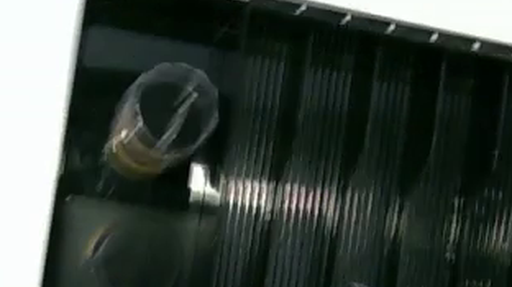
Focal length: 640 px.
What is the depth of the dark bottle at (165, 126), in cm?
27.4
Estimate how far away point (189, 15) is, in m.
0.36
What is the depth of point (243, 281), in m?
0.38
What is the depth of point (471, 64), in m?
0.39
